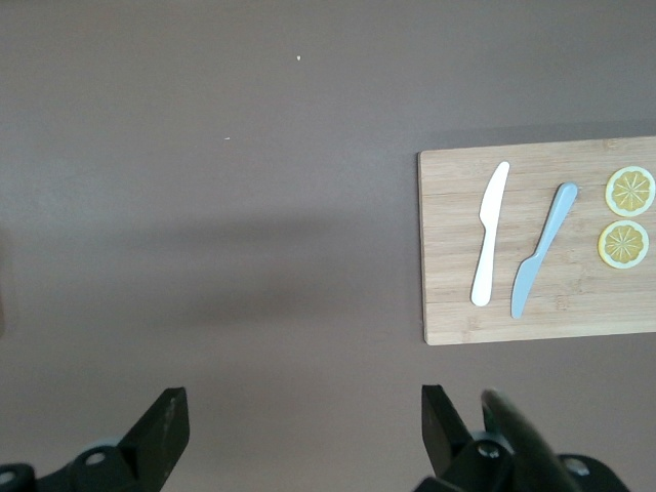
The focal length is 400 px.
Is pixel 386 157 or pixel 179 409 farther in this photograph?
pixel 386 157

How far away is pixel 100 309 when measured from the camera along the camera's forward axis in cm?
50.4

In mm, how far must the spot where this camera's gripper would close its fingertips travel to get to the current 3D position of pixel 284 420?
397

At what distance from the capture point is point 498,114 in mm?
469

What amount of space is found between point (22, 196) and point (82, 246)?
9.5cm

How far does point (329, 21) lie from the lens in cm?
45.8

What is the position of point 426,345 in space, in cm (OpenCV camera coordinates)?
(12.3, 12.5, 50.5)

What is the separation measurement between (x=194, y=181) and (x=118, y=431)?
1.142 ft

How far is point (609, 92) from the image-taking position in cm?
46.4

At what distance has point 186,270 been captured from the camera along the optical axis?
1.630 feet

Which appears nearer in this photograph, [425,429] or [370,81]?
[425,429]

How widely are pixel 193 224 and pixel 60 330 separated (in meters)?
0.226

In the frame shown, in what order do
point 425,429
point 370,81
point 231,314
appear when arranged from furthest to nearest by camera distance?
point 231,314, point 370,81, point 425,429

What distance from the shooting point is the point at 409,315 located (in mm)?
501

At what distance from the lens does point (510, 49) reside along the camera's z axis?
46.0 cm

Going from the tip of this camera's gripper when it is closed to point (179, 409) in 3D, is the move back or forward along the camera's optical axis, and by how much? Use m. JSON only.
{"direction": "back", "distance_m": 0.023}

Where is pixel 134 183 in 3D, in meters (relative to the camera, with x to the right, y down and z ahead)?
(-0.240, -0.078, 0.484)

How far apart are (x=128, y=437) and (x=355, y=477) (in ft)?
1.620

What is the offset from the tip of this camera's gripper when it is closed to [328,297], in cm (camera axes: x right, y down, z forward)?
(0.8, 0.3, 33.5)

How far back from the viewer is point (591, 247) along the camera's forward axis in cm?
47.2

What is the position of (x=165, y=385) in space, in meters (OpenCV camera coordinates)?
(-0.216, 0.181, 0.516)

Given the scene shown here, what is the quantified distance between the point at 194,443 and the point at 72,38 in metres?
0.526

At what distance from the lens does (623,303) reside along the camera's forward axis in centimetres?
48.1

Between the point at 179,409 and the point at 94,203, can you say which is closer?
the point at 179,409

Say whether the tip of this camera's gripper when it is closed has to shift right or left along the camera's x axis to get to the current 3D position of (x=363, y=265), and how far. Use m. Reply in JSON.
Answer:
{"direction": "right", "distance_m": 0.051}

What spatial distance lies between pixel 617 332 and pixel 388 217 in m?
0.317

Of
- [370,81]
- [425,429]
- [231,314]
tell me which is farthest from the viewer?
[231,314]
